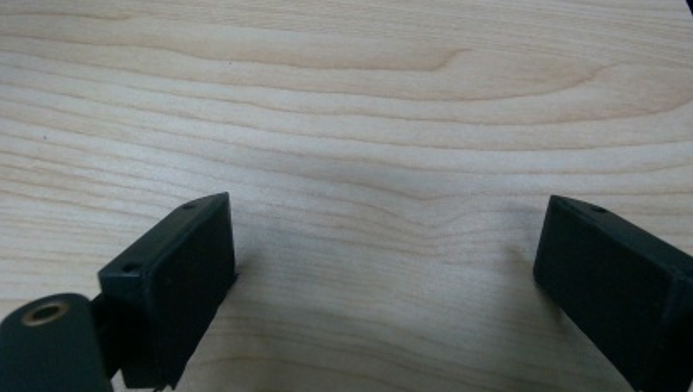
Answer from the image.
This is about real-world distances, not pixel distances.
The straight-line distance between point (406, 245) and point (104, 119) is 11.0 centimetres.
Point (462, 235) and point (41, 364) sit about 9.4 centimetres from each other.
Along the camera's viewing axis, point (462, 235) is 10.6 centimetres out.
In this image, the depth of point (406, 245) is roughly 10.5 centimetres.
